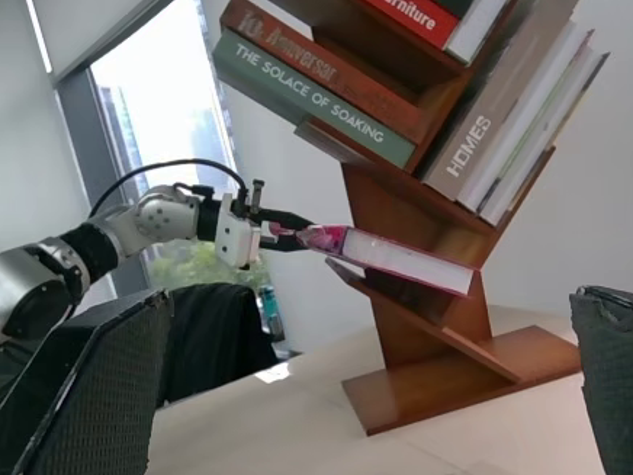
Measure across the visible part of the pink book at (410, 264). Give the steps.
Physical size ≈ 18.4 cm
Opposite edges: (304, 229), (469, 284)
Apparent size = √((469 − 304)² + (284 − 229)²) = 174 px
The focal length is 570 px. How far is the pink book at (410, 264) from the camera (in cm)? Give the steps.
Depth = focal length × physical size / apparent size = 570 × 18.4 / 174 = 60.3 cm
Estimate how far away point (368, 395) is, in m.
0.67
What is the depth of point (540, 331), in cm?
73.9
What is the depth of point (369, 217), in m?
0.73
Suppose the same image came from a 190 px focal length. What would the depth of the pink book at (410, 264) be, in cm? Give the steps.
Depth = focal length × physical size / apparent size = 190 × 18.4 / 174 = 20.1 cm
